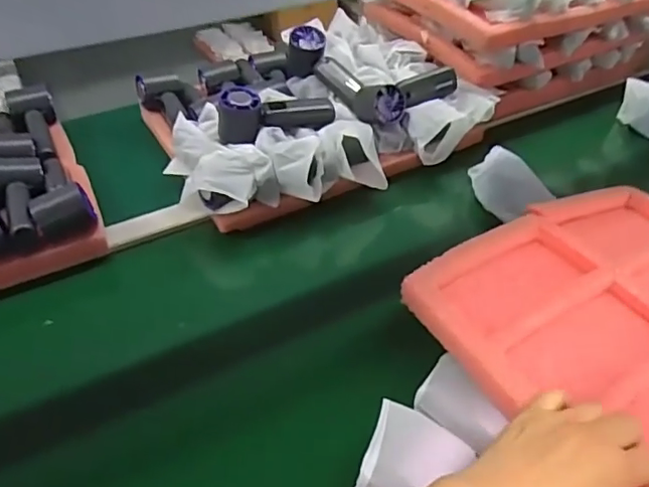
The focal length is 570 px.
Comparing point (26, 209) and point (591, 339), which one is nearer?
point (591, 339)

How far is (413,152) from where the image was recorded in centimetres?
81.2

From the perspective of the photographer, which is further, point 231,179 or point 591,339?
point 231,179

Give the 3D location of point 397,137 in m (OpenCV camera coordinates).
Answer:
(0.105, -0.152, 0.806)

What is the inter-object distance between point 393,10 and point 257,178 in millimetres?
541

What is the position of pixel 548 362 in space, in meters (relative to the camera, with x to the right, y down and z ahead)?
(0.173, 0.092, 0.432)

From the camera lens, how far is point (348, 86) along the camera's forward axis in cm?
83.9

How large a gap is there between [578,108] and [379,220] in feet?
1.780

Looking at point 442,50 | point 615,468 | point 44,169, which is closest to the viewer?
point 615,468

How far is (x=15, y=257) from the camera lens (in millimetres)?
656

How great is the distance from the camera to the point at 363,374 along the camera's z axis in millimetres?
684

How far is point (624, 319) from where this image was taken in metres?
0.450

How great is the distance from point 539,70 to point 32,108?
2.518 ft

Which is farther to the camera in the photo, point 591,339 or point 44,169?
point 44,169

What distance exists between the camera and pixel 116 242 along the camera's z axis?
71.4 cm

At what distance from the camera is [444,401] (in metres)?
0.454

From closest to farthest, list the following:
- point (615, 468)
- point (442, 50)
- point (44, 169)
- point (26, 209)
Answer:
point (615, 468), point (26, 209), point (44, 169), point (442, 50)

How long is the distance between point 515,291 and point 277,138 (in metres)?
0.394

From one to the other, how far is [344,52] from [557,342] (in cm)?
65.3

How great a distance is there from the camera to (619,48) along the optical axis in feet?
3.260

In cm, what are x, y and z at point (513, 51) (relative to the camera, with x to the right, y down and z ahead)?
(28.7, -29.1, 85.0)

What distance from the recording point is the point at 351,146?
2.330ft

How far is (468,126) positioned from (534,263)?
330mm
